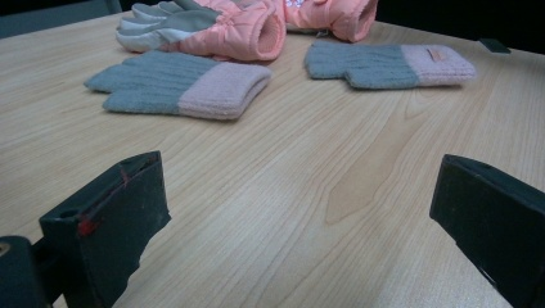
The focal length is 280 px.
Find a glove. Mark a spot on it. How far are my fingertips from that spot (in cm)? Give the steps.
Where the fingertips would meet: at (297, 170), depth ≈ 11.2 cm
Glove: at (161, 82), depth ≈ 24.5 cm
Ahead = object depth − fingertip depth = 24.5 − 11.2 = 13.3 cm
Right of the fingertips ≈ -10.8 cm
Down from the fingertips ≈ -6.9 cm
Distance = √(ahead² + right² + down²) = √(13.3² + (-10.8)² + (-6.9)²) = 18.5 cm
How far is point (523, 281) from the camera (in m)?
0.063
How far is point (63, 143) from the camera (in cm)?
19.7
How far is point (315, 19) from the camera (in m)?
0.346
